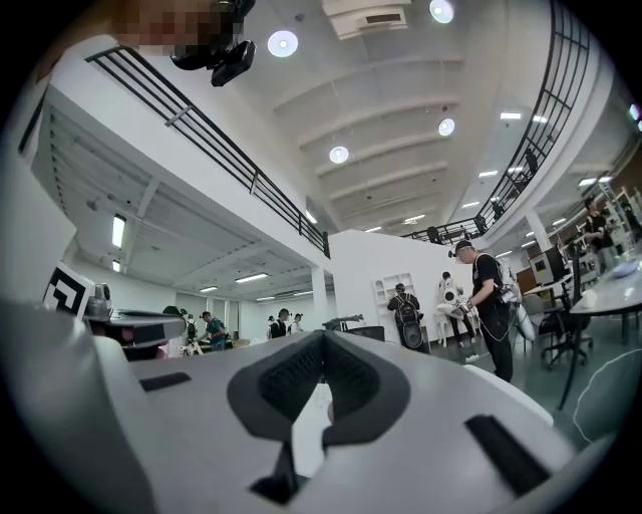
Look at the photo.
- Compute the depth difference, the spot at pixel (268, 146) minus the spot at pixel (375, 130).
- Estimated -0.96 m.
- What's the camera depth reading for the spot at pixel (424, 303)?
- I'd estimate 3.35 m.
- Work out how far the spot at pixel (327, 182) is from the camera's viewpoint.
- Looks like 6.30 m.
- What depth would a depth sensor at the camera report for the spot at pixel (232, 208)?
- The spot at pixel (232, 208) sits about 1.70 m away.
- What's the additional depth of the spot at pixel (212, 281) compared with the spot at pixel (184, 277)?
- 0.81 m farther.
